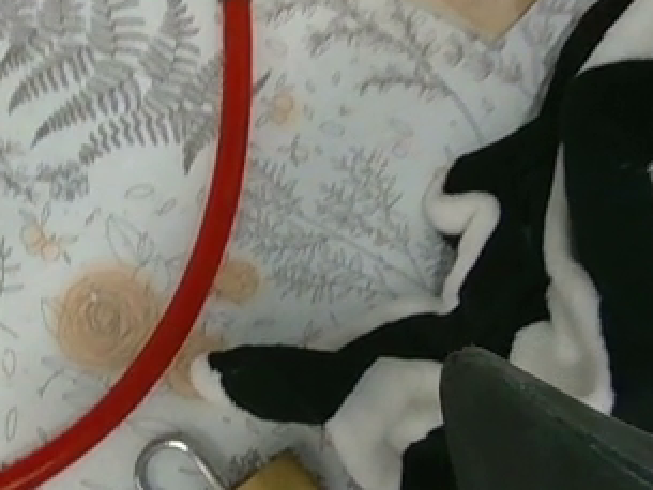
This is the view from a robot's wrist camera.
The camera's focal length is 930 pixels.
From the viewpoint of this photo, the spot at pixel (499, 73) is 44.4 cm away.
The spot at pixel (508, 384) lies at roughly 12.7 cm from the camera.
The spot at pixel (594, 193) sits 35.5 cm from the camera.
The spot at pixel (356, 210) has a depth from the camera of 41.4 cm.
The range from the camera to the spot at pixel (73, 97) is 39.4 cm.
